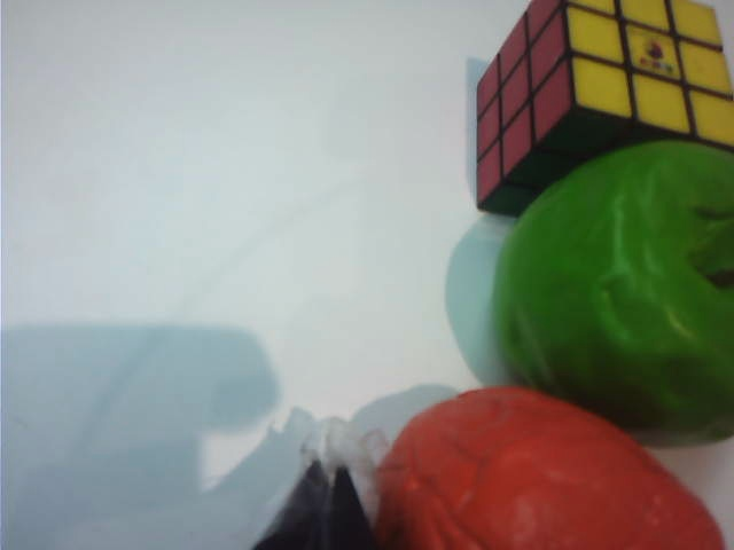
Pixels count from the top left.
Input: Depth estimate for the spot at (x=9, y=190), please. Use centimetres. Leave out the unit.
Output: 14.6
Input: Depth estimate for the spot at (x=569, y=513), please. Use centimetres. Leave out the unit.
Output: 8.5
Input: Depth estimate for the spot at (x=583, y=138), please. Use centimetres. Leave out the unit.
Output: 14.6
Input: Depth estimate for the spot at (x=114, y=165), please. Use centimetres. Leave out the unit.
Output: 15.6
